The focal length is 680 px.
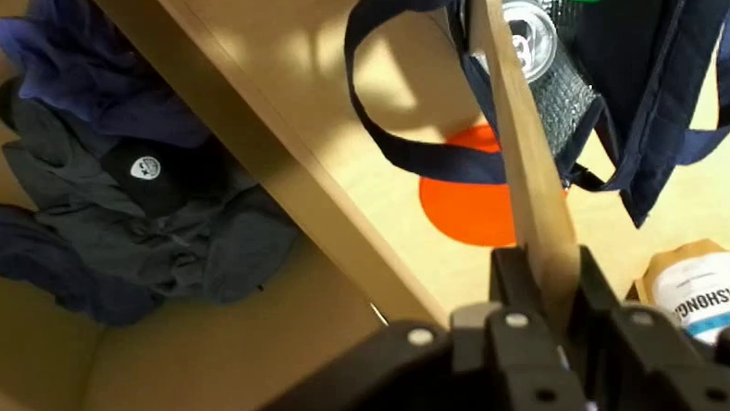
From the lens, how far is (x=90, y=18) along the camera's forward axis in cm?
82.7

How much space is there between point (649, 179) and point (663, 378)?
26.0 cm

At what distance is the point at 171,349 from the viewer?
3.495 feet

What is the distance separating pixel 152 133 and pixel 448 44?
433 millimetres

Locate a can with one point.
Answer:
[529,40]

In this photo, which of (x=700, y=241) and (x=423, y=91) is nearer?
(x=423, y=91)

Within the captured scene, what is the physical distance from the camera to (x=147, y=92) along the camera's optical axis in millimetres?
853

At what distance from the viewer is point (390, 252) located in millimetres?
758

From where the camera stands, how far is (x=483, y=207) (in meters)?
0.710

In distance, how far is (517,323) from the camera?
0.124 metres

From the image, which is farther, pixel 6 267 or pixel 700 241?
pixel 6 267

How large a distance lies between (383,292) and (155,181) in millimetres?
327

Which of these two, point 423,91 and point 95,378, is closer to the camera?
point 423,91

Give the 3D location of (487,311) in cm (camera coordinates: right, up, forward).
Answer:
(2.5, -2.2, 13.8)

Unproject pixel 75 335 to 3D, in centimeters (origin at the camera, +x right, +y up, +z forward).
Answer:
(-47.7, -21.6, 116.2)

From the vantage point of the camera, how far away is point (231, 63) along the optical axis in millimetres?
630

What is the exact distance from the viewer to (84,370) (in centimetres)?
114.4

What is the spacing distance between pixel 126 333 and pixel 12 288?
18.5 cm

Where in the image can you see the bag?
(682, 40)

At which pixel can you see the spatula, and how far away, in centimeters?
(523, 114), 19.7 centimeters
